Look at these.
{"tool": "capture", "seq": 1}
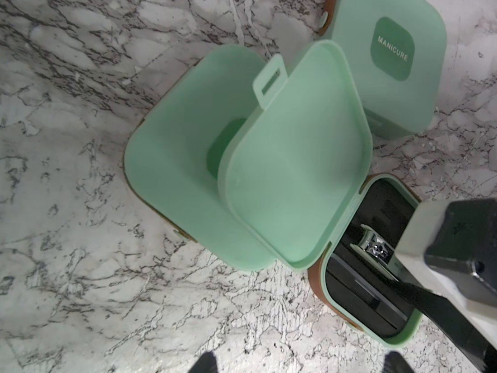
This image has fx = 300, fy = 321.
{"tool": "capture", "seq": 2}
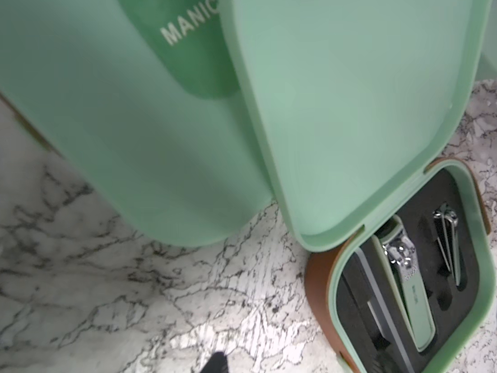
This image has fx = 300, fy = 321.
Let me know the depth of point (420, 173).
roughly 12.8cm
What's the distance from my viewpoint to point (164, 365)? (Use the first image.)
roughly 19.1cm
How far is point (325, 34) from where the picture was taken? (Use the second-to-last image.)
roughly 21.4cm
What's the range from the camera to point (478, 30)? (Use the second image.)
roughly 10.4cm
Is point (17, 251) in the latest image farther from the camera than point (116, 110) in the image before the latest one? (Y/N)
N
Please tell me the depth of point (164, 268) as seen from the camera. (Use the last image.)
roughly 11.5cm
